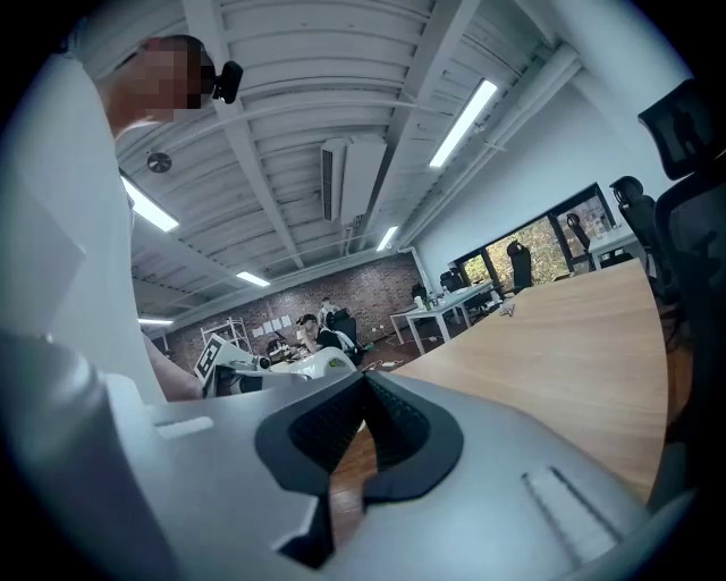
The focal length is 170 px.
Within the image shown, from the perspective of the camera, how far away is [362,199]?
7.793ft

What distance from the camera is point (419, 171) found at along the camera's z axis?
8.340ft

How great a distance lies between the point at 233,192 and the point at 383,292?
402.8cm

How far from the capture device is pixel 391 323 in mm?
4696

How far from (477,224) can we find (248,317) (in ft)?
18.62

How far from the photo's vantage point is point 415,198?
3.34 metres

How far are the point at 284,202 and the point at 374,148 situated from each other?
1470 mm

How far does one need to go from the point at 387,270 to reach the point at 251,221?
359.1 centimetres

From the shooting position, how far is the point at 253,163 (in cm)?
119.8

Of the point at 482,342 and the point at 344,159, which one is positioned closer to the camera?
the point at 482,342

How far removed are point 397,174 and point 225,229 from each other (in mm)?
2864

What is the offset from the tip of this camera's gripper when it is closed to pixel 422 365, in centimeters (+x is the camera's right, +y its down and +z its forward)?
(22.9, 25.4, 51.6)

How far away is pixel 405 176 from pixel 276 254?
3.04 m

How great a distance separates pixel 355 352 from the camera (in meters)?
2.20

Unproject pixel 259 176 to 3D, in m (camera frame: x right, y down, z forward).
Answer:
(-1.053, -1.101, 1.353)

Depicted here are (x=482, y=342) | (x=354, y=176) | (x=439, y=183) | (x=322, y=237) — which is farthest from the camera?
(x=322, y=237)

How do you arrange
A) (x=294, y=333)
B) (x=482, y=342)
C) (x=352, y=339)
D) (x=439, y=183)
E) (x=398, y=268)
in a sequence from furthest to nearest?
1. (x=398, y=268)
2. (x=294, y=333)
3. (x=439, y=183)
4. (x=352, y=339)
5. (x=482, y=342)

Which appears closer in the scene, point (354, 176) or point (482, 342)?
point (482, 342)

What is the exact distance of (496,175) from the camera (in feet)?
6.79

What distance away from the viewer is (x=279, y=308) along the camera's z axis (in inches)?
163.90

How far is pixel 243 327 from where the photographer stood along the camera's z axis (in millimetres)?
3837

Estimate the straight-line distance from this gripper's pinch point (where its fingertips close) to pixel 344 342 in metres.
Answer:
2.21

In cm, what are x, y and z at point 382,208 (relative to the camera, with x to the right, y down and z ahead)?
(35.0, -166.2, 336.8)

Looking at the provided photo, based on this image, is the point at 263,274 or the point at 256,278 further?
the point at 263,274

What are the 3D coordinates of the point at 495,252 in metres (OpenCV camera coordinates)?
(2.514, -0.693, 2.845)

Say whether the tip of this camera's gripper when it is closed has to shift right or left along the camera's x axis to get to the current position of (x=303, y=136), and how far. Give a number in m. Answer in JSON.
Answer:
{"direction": "left", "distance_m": 0.640}

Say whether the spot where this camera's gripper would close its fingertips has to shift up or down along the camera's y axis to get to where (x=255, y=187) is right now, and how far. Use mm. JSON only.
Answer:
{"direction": "up", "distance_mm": 1099}
